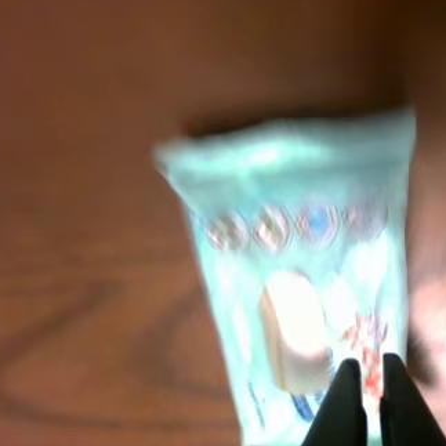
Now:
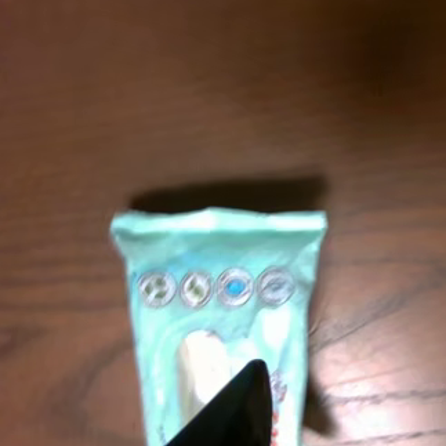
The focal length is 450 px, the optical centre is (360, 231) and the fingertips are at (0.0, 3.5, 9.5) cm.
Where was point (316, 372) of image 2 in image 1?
[412, 317]
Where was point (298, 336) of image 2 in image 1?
[397, 267]
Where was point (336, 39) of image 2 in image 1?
out of view
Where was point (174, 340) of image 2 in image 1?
[255, 289]
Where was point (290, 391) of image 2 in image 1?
[391, 329]
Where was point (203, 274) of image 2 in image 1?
[279, 210]
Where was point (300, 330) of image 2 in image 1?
[398, 261]
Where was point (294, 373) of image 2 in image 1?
[394, 310]
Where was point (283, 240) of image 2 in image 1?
[369, 163]
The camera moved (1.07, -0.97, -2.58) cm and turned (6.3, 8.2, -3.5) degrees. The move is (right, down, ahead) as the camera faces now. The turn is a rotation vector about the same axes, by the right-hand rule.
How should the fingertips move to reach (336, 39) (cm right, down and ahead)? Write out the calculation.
Match in image 1: out of view, so can't triangulate
Estimated depth ≈ 18.4 cm
Right of the camera = (x − centre x) × depth ÷ focal length = (336 − 360) × 18.4 ÷ 450 = -1.0 cm
Down from the camera = (y − centre y) × depth ÷ focal length = (39 − 231) × 18.4 ÷ 450 = -7.9 cm
Offset = (right, down, depth) − fingertips = (-1.0, -7.9, 18.4) − (0.0, 3.5, 9.5) = (-1.0, -11.4, 8.9) cm
Would closing now pinch that exact spot? no
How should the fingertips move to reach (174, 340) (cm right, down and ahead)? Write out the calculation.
Match in image 1: (255, 289)
Lens distortion: small
Without the rotation = (255, 289) rotated by (-6.3, -8.2, 3.5) degrees = (176, 335)
Shift in y = 335 − 340 = -5 px, too small to triangulate
Estimated depth ≈ 18.0 cm
Right of the camera = (x − centre x) × depth ÷ focal length = (174 − 360) × 18.0 ÷ 450 = -7.4 cm
Down from the camera = (y − centre y) × depth ÷ focal length = (340 − 231) × 18.0 ÷ 450 = 4.4 cm
Offset = (right, down, depth) − fingertips = (-7.4, 4.4, 18.0) − (0.0, 3.5, 9.5) = (-7.4, 0.9, 8.5) cm
Would closing now pinch that exact spot? no
